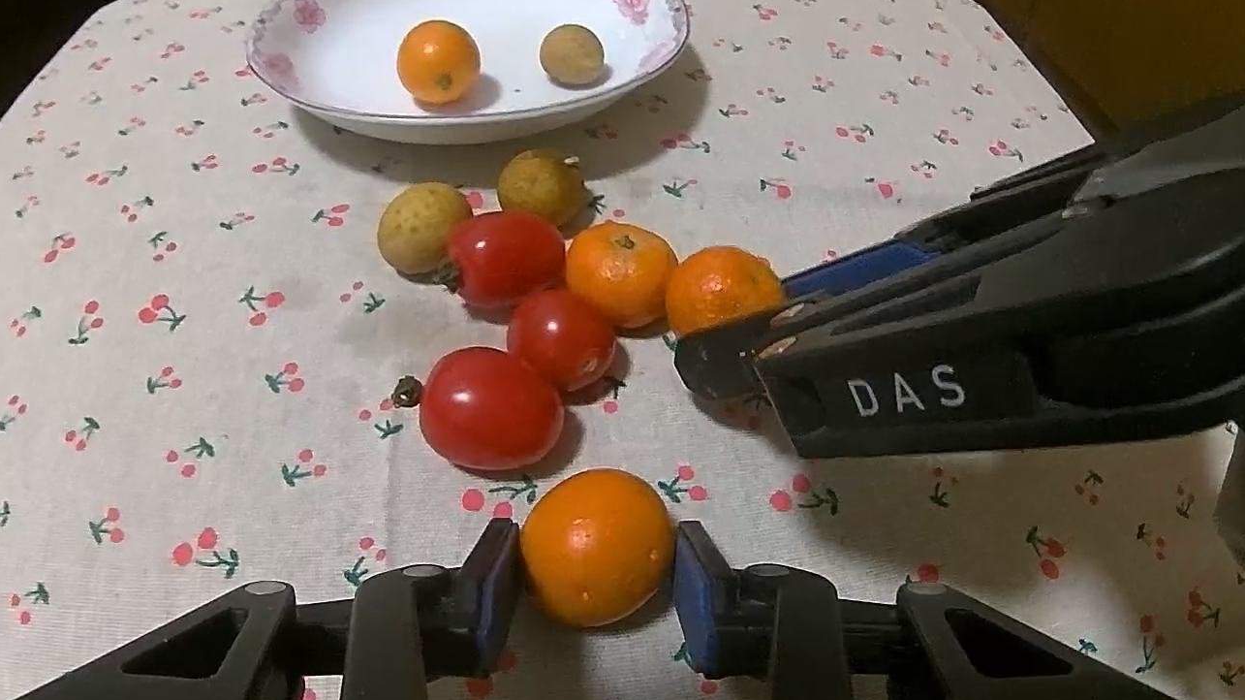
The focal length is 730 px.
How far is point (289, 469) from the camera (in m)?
0.181
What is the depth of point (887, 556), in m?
0.180
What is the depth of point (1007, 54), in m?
0.361
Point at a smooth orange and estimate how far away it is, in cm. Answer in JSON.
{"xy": [598, 557], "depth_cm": 13.7}
